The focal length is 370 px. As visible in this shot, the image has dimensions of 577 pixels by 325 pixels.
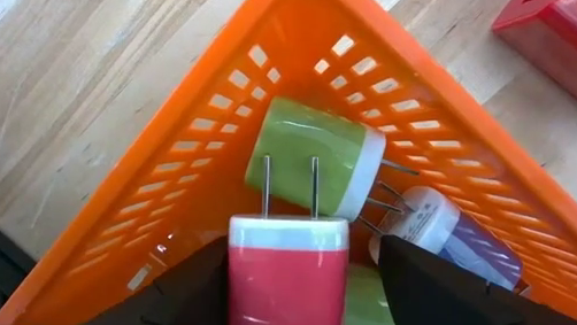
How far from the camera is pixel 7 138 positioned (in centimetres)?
13.0

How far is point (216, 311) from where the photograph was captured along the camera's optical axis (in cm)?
8.2

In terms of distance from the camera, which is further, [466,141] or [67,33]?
[67,33]

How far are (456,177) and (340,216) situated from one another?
0.036 meters

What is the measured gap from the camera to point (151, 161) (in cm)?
7.9

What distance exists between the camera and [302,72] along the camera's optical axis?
0.397 ft

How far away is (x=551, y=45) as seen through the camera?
0.373 ft

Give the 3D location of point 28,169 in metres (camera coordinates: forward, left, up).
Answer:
(0.132, 0.096, -0.002)

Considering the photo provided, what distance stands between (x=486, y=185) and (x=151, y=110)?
10.7 centimetres

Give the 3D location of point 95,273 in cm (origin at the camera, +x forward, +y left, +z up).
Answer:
(10.5, 5.7, -3.3)

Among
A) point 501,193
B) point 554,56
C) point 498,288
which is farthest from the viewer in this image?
point 554,56

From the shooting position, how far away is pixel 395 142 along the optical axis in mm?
123

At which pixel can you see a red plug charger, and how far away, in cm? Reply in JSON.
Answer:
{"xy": [286, 295], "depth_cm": 8.3}

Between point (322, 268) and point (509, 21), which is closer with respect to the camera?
point (322, 268)

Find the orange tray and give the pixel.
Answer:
(135,249)

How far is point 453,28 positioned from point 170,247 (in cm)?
12.5

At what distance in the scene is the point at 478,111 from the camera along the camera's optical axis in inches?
2.96

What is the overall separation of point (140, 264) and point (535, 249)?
0.423 feet

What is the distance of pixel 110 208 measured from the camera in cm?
7.9
